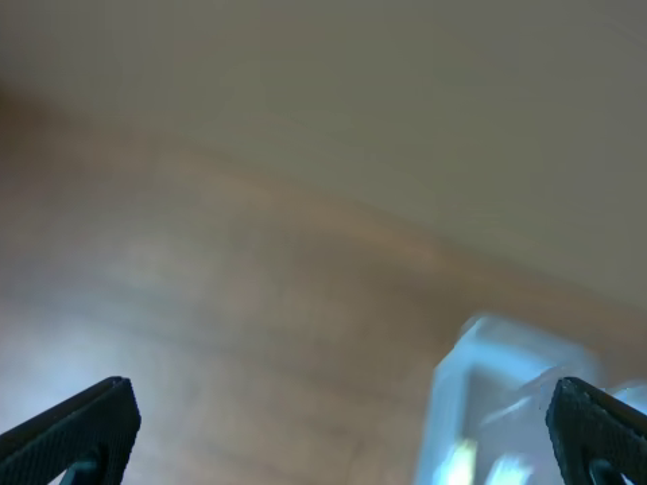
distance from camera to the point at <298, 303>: 20.2 inches
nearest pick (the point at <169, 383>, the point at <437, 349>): the point at <169, 383>
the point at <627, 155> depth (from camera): 16.4 inches
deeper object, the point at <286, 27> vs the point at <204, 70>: the point at <204, 70>
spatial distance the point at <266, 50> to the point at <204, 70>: 3.5 inches
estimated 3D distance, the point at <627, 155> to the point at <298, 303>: 14.9 inches
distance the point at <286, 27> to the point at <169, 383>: 14.5 inches
